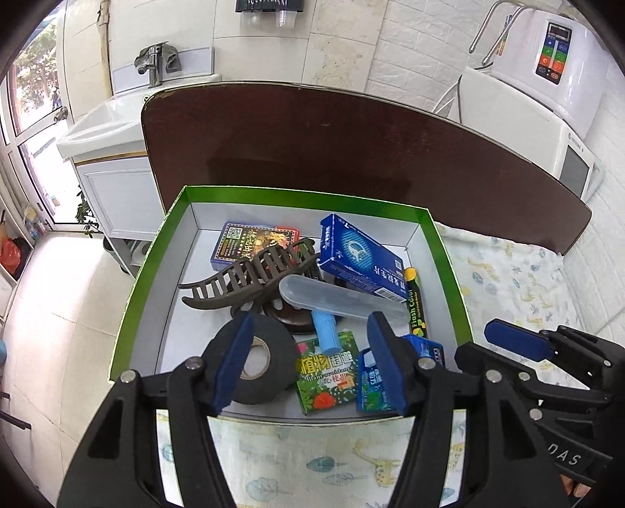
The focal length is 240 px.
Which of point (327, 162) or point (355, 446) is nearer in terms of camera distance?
point (355, 446)

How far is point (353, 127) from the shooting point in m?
0.21

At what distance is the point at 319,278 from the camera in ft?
0.68

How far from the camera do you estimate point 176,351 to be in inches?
7.05

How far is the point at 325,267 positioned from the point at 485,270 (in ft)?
0.88

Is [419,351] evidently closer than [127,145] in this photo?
Yes

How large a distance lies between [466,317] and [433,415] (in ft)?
0.48

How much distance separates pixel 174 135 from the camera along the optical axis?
20.3cm

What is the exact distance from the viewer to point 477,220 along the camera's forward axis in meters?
0.29

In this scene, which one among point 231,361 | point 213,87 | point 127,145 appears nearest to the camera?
point 231,361

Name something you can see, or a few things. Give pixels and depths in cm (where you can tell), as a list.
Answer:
- green box (305, 195): 23.5 cm
- black tape roll (266, 375): 15.4 cm
- green packet (328, 371): 17.3 cm
- white sink cabinet (98, 129)
- dark brown board (352, 137): 21.5 cm
- blue carton (359, 254): 20.7 cm

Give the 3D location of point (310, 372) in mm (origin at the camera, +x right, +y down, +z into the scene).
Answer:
(-2, 90, 171)

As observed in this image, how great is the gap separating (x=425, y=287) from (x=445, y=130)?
0.555ft

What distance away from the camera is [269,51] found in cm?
47.3

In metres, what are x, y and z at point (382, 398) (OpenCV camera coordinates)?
(0.047, 0.096, 0.137)

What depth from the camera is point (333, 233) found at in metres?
0.20

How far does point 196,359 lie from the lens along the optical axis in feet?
0.24

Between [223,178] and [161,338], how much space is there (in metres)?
0.18
